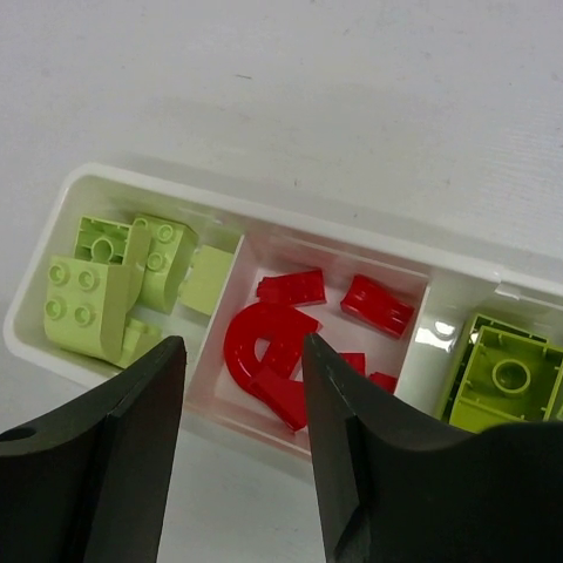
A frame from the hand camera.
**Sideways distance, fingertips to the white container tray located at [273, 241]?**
Right by 12mm

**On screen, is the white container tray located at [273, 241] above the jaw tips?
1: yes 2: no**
1

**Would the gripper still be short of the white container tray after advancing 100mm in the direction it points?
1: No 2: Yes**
1

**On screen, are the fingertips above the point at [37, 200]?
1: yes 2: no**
2

